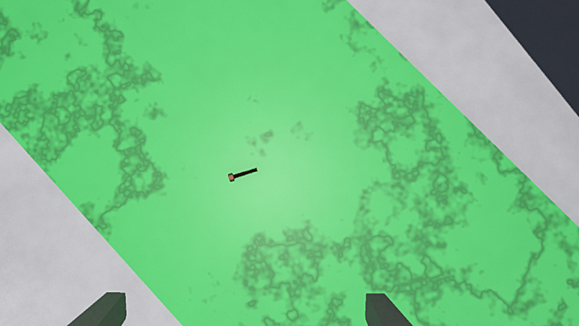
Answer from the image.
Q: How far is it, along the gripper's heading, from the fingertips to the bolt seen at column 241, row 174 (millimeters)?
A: 187
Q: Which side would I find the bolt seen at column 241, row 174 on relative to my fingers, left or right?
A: left
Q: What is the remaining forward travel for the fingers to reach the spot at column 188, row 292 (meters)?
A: 0.171
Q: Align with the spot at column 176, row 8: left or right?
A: left
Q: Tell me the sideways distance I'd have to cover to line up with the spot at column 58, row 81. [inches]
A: left 6.9
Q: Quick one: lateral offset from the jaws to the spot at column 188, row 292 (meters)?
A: left 0.060
